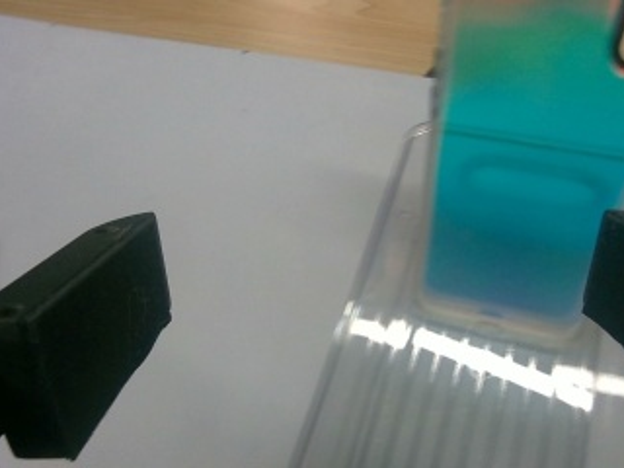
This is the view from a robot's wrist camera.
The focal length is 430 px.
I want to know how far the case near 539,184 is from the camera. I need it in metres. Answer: 0.151 m
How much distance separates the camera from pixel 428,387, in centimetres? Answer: 18.6 cm
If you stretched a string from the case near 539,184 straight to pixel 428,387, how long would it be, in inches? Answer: 3.9 in
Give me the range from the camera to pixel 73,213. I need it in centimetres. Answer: 29.0 cm
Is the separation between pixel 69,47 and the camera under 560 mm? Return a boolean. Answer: true
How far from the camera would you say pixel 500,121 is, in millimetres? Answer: 144 mm
